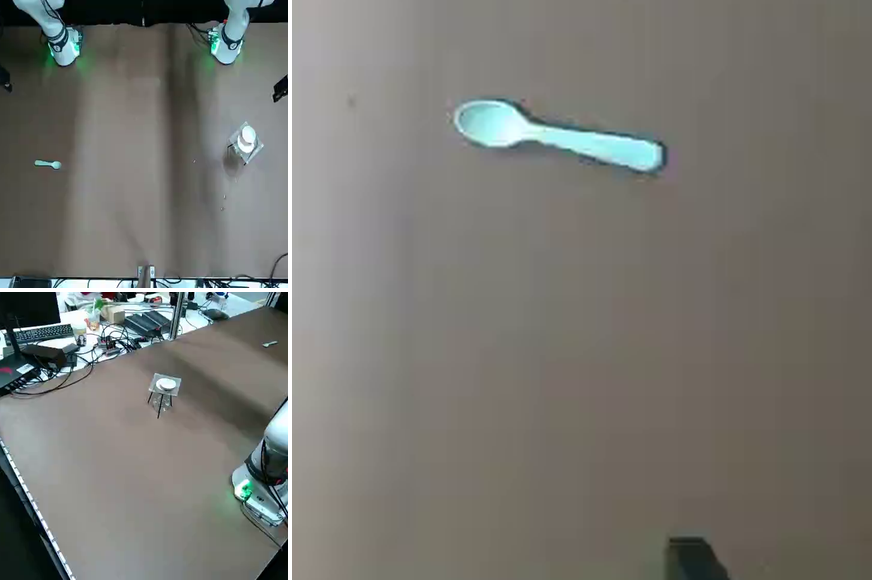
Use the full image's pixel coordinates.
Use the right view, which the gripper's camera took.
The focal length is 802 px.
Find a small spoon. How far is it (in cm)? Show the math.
Location: (559, 137)
Endpoints: (453, 116), (664, 152)
Apparent size = sqrt((664 - 453)^2 + (152 - 116)^2) = 214 px
Actual size ≈ 16.1 cm
Depth = focal length * actual size / apparent size = 802 * 16.1 / 214 = 60.3 cm
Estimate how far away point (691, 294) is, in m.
0.627
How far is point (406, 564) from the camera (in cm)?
68.1
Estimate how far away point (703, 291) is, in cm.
62.6
